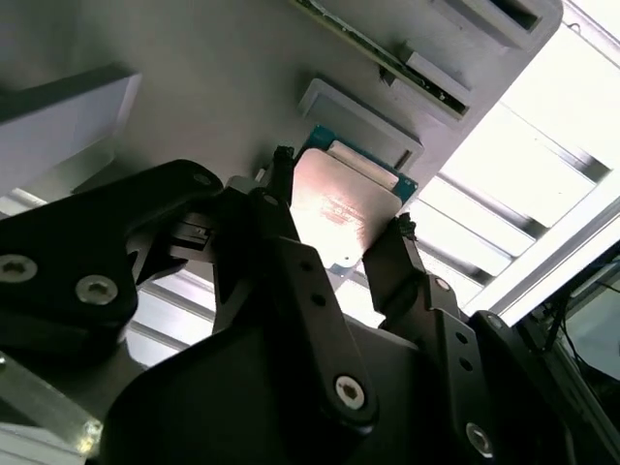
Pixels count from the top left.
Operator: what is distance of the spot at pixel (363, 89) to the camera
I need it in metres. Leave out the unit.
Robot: 0.170
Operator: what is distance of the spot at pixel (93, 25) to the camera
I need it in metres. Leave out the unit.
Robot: 0.163
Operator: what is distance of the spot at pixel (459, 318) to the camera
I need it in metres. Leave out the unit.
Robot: 0.107
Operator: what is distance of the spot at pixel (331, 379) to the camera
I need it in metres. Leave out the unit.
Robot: 0.062
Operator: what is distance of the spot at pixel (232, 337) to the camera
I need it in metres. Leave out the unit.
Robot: 0.072
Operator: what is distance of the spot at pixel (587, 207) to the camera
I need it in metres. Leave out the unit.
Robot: 0.200
